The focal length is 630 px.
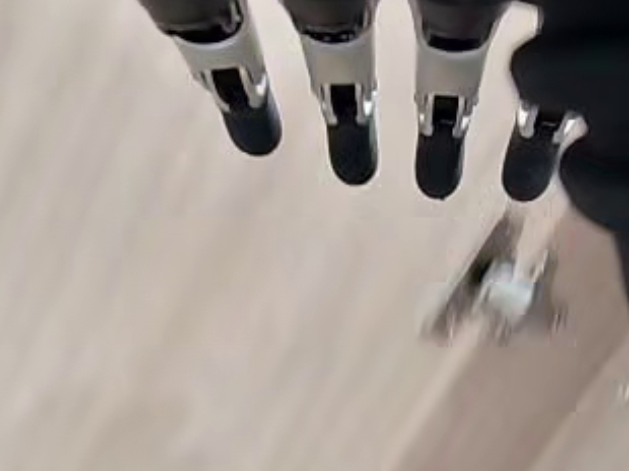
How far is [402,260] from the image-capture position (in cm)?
23.9

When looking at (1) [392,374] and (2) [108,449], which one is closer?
(2) [108,449]

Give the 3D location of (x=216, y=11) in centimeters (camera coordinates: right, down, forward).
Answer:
(-1.5, -3.4, 11.1)

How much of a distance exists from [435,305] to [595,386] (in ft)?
1.20

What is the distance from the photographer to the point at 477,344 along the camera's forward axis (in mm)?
287

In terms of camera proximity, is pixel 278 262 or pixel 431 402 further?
pixel 431 402

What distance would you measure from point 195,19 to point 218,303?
0.11 metres

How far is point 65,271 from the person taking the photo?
0.18 meters

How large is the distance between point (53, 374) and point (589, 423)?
1.606 feet

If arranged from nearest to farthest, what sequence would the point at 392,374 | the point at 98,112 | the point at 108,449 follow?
the point at 98,112, the point at 108,449, the point at 392,374

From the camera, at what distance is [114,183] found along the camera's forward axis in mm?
181

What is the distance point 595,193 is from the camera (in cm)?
6.1

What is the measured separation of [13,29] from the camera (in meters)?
0.16

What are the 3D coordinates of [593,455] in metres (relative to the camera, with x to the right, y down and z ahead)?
(0.254, 0.198, 0.535)

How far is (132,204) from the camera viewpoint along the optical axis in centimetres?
18.5

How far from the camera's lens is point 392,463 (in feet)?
0.95

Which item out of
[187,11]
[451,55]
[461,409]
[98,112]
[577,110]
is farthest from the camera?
[461,409]

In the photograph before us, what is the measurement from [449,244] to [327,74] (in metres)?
0.13

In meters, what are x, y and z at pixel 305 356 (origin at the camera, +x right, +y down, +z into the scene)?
(-0.003, 0.045, 0.234)

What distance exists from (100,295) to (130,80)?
0.06 m

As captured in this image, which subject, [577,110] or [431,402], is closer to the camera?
[577,110]

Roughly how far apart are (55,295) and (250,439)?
9.1cm

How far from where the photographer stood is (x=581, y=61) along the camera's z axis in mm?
57
